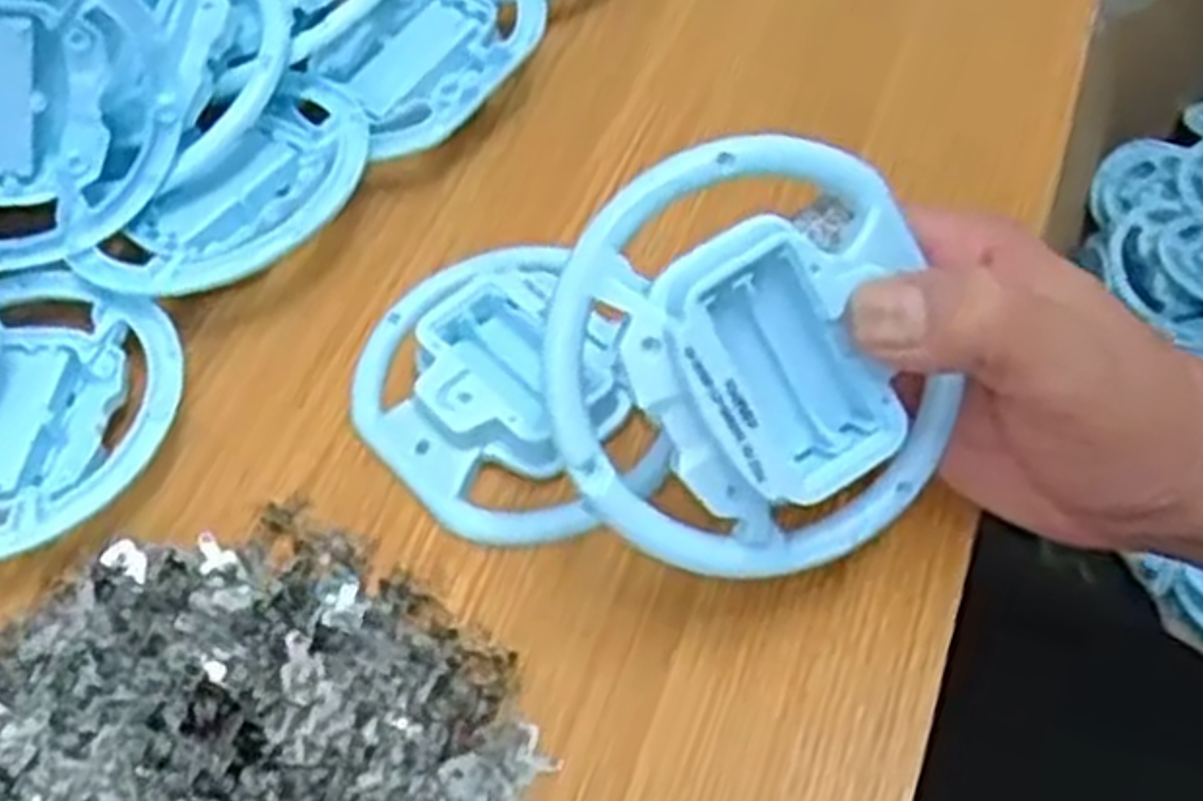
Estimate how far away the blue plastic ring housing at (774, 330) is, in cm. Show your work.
Endpoints: (752, 133), (752, 579)
Actual span ≈ 10.4 cm
Span in the image = 579 - 133 = 446 px
Focal length ≈ 1380 px
Distance from the camera = focal length · actual span / span in the image = 1380 · 10.4 / 446 = 32.2 cm
